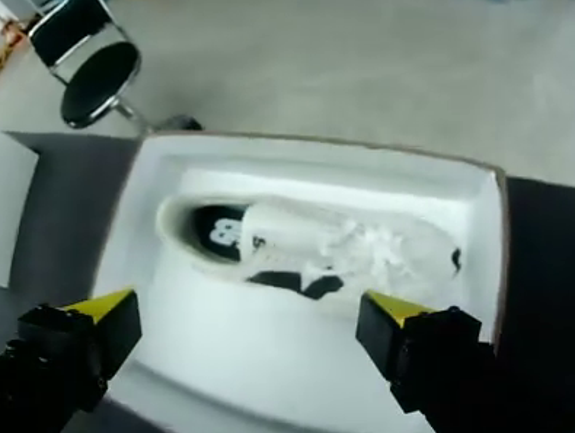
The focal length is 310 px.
### From the camera, how far is the sneaker at (316, 247)?
(a) 15.2 cm
(b) 5.4 cm
(c) 9.0 cm
(d) 25.5 cm
d

### What is the depth value of the surface at (159, 61)?
(a) 160.2 cm
(b) 92.2 cm
(c) 278.2 cm
a

### Is the surface at (262, 336) nearer the camera than the surface at (272, 9), or is it the reverse?
(a) the surface at (262, 336)
(b) the surface at (272, 9)
a

